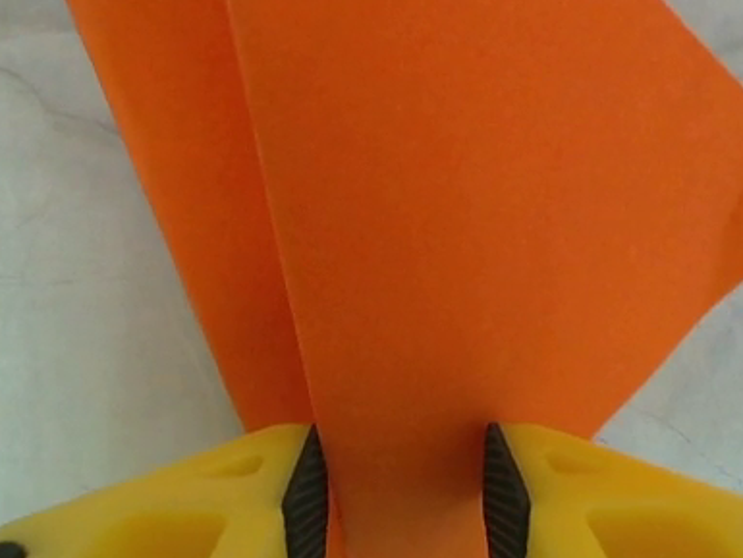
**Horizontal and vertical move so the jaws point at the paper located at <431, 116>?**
0.1 inches to the right and 1.5 inches up

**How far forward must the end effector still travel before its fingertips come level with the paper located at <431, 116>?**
0.6 inches

